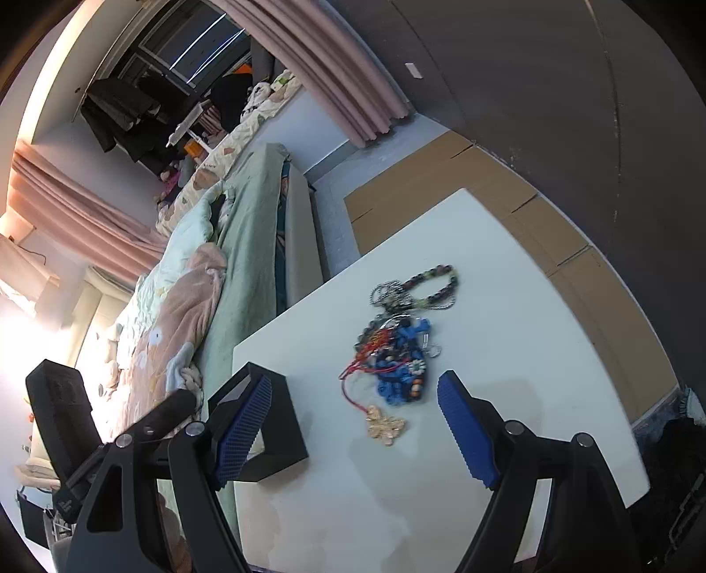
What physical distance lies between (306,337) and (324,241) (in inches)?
39.56

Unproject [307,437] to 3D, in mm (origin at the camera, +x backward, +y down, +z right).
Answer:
(-274, 152, -51)

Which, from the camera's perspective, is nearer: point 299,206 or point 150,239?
point 299,206

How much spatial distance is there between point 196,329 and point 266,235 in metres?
0.376

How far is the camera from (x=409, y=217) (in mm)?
1013

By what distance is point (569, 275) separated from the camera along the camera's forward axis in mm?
544

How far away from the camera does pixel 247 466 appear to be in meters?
0.232

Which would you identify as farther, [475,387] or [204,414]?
[204,414]

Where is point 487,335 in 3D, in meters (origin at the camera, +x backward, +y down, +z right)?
(-0.209, 0.028, 0.114)

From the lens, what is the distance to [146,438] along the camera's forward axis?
10.5 cm

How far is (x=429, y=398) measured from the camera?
0.218m

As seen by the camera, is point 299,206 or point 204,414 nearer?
point 204,414

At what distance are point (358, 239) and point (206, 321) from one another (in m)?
0.739

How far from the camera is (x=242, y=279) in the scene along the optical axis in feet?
2.010

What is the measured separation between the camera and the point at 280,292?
2.380ft

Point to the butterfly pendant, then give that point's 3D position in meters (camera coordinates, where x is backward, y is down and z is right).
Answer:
(387, 426), at (-0.227, 0.112, 0.032)

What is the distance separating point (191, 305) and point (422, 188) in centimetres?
96.2

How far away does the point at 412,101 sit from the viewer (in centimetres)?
129.3
